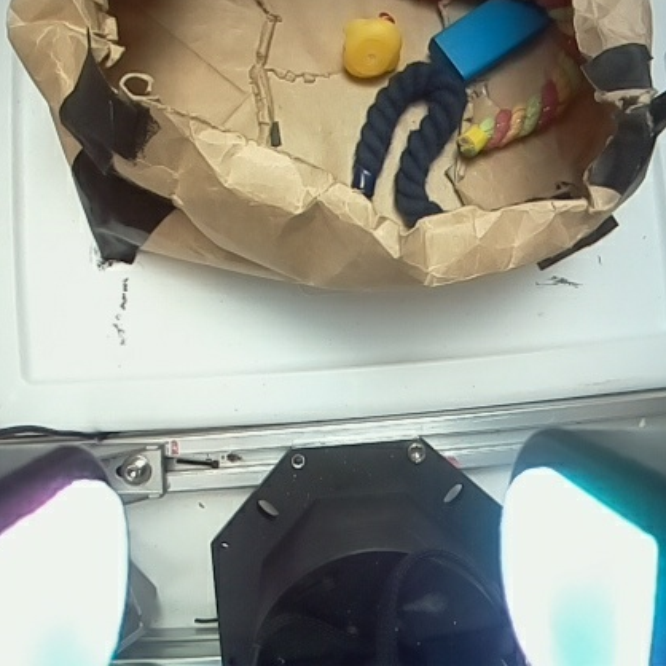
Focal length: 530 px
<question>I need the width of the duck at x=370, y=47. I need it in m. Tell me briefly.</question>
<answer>From the image, the width of the duck at x=370, y=47 is estimated at 0.031 m.</answer>
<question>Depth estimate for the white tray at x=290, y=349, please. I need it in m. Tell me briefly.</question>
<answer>The estimated depth of the white tray at x=290, y=349 from the camera is 0.274 m.</answer>
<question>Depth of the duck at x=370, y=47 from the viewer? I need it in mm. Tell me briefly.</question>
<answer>The camera sees the duck at x=370, y=47 at a depth of 271 mm.</answer>
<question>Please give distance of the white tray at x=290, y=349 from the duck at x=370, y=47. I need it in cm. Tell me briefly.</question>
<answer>Between the white tray at x=290, y=349 and the duck at x=370, y=47, the distance is 16.3 cm.</answer>
